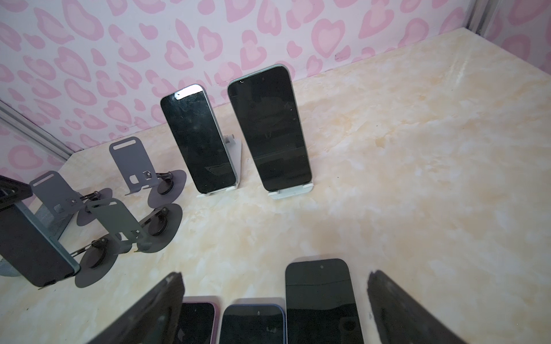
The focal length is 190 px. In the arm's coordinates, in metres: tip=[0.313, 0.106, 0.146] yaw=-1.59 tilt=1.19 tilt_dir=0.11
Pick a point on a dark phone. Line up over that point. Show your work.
Dark phone: at (322, 311)
Where the gripper would land: (316, 316)
Offset right in the picture ≈ 0.007 m
Offset up in the picture ≈ 0.003 m
Picture right, in the arm's axes = (cos(yaw), sin(yaw)) = (cos(-1.59), sin(-1.59)) = (-0.019, -1.000)
Picture up, in the arm's axes = (-sin(yaw), cos(yaw)) = (1.000, -0.019)
Move = offset right × picture right + offset up × picture up = 0.007 × (-0.019, -1.000) + 0.003 × (1.000, -0.019) = (0.003, -0.007) m
New position = tip + move = (0.313, 0.106) + (0.003, -0.007) = (0.316, 0.099) m
Distance to move = √(0.003² + (-0.007)²) = 0.008 m
Already lined up (within 0.02 m)? 0.008 < 0.02, so yes
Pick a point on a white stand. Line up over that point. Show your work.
White stand: at (301, 189)
Where the gripper would land: (316, 316)
Offset right in the picture ≈ -0.002 m
Offset up in the picture ≈ 0.139 m
Picture right, in the arm's axes = (cos(yaw), sin(yaw)) = (cos(-1.59), sin(-1.59)) = (-0.019, -1.000)
Picture up, in the arm's axes = (-sin(yaw), cos(yaw)) = (1.000, -0.019)
Move = offset right × picture right + offset up × picture up = -0.002 × (-0.019, -1.000) + 0.139 × (1.000, -0.019) = (0.139, -0.001) m
New position = tip + move = (0.313, 0.106) + (0.139, -0.001) = (0.452, 0.105) m
Distance to move = √(0.139² + (-0.001)²) = 0.139 m
Already lined up (within 0.02 m)? 0.139 ≥ 0.02, so no
